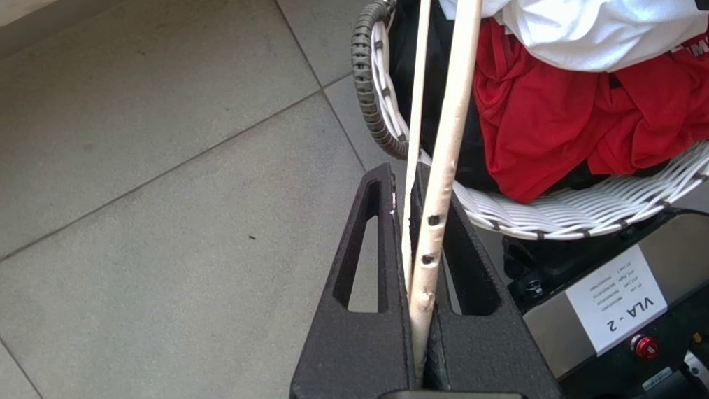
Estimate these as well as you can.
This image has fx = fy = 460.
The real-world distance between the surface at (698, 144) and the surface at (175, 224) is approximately 65.3cm.
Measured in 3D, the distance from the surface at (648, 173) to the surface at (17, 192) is 79.7cm.
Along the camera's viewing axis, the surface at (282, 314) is 72.4cm out.
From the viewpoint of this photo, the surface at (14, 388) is 69.2cm away.
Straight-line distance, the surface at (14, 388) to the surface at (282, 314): 41.1cm.
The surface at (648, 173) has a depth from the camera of 44.0cm.
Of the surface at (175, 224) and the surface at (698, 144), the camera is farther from the surface at (175, 224).
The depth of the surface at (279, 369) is 73.5cm.
